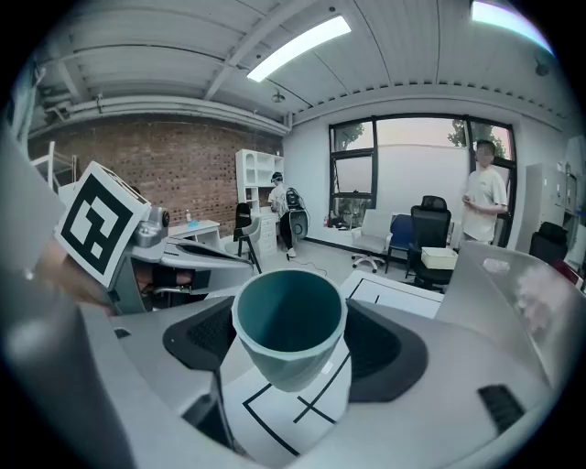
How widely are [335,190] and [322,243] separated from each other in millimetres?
1183

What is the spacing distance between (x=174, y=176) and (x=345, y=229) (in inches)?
122.35

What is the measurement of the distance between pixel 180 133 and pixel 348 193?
3.18 metres

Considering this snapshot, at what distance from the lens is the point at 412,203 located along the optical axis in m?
1.86

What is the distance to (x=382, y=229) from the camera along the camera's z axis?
1.96 m

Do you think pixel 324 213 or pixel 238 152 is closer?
pixel 238 152

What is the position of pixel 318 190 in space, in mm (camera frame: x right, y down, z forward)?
(530, -864, 2757)

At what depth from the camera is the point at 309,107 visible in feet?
7.29

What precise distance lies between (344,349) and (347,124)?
10.745 ft

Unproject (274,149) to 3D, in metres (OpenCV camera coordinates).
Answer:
(-0.419, -1.881, 2.874)

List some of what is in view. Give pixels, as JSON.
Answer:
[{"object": "teal cup", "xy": [290, 323]}]

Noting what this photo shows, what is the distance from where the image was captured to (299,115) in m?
2.43

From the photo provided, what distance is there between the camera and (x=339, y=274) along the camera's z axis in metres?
1.82

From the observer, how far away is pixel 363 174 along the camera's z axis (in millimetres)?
2351

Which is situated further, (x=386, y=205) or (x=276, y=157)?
(x=276, y=157)

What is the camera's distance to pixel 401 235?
1.72 metres

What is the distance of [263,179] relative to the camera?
262.8 cm
